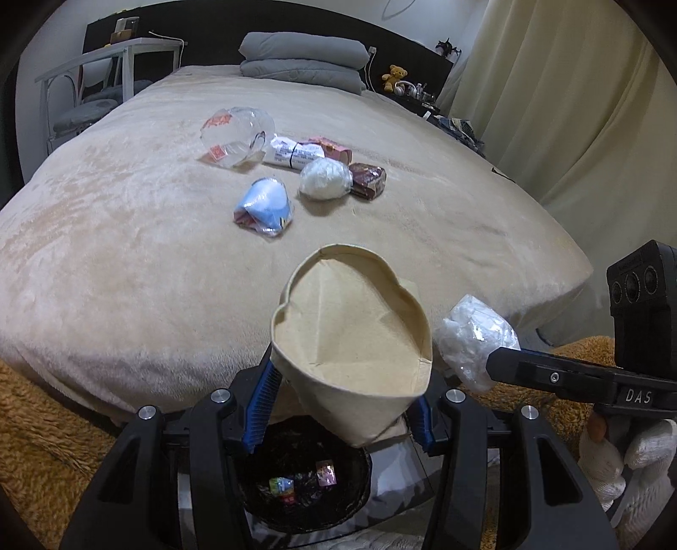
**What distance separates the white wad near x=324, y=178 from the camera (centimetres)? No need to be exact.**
Estimated at 24 centimetres.

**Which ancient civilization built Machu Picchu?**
Machu Picchu was built by the Inca in the 15th century.

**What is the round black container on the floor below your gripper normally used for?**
Holding trash

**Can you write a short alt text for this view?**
A gripper holds a beige paper container beside a bed scattered with wrappers and crumpled plastic.

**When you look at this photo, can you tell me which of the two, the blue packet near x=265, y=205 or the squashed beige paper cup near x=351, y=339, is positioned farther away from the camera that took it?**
The blue packet sits farther back.

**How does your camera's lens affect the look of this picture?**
The wide-angle lens makes straight edges look curved and darkens the corners.

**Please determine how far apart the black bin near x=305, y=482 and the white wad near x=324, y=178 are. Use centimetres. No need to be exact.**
56 centimetres

